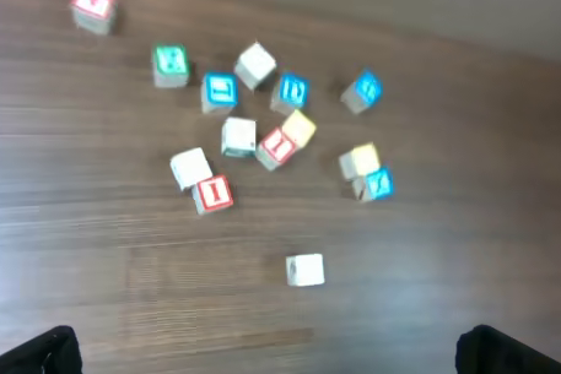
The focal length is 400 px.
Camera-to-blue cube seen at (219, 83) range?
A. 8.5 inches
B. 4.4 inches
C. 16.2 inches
C. 16.2 inches
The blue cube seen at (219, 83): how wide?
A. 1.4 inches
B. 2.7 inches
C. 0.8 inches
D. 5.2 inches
A. 1.4 inches
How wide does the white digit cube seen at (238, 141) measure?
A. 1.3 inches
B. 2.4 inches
A. 1.3 inches
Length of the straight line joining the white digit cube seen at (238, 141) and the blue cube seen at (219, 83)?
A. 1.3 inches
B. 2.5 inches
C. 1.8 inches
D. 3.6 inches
B. 2.5 inches
